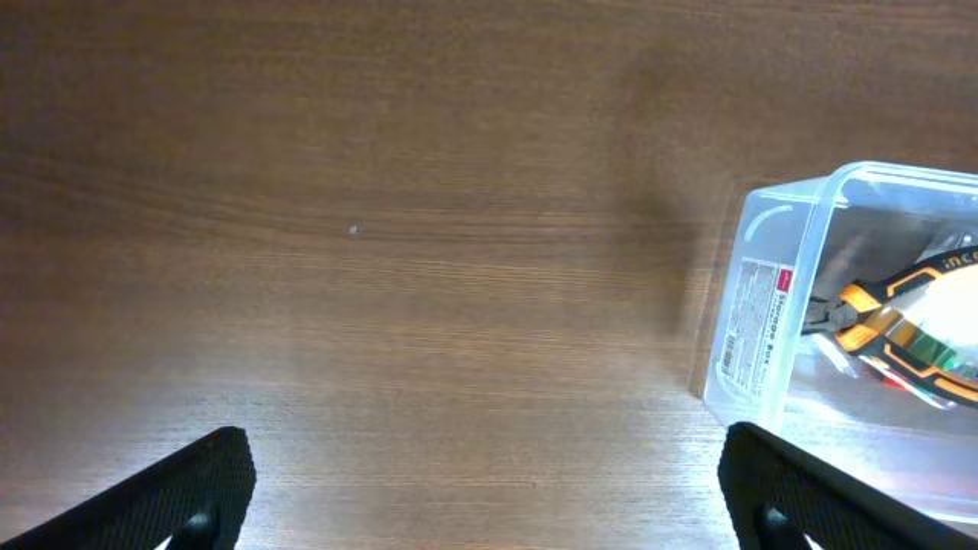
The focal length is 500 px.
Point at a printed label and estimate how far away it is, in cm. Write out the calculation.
Position in the image: (761, 287)
Opposite edges: (740, 390), (767, 261)
Size in pixels = √((767 − 740)² + (390 − 261)²) = 132 px
Physical size ≈ 7.9 cm
Depth = focal length × physical size ÷ size in pixels = 500 × 7.9 ÷ 132 = 29.9 cm
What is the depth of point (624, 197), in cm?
34.6
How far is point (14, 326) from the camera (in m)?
0.348
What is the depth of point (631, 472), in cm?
37.4
